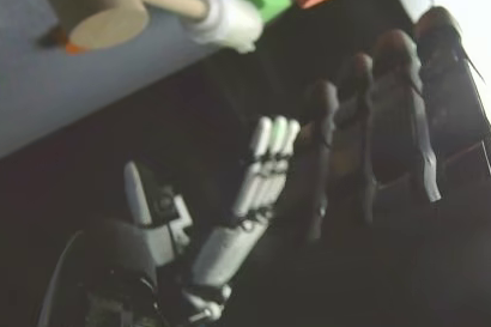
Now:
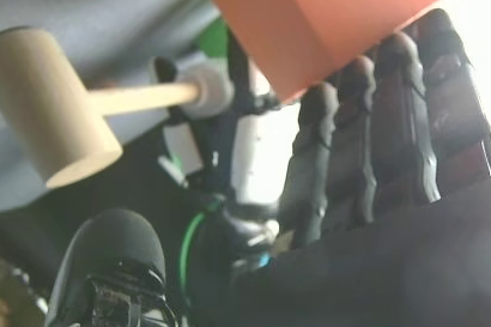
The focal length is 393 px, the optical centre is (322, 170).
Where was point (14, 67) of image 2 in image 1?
out of view
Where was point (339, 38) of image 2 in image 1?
out of view
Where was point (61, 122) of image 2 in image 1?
out of view
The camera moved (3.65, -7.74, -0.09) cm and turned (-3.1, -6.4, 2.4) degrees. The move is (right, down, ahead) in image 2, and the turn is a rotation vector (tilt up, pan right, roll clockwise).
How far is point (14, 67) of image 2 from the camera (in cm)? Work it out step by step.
Match in image 1: out of view, so can't triangulate
Estimated depth ≈ 18.7 cm
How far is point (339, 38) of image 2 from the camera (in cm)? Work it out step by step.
Match in image 1: out of view, so can't triangulate
Estimated depth ≈ 15.9 cm
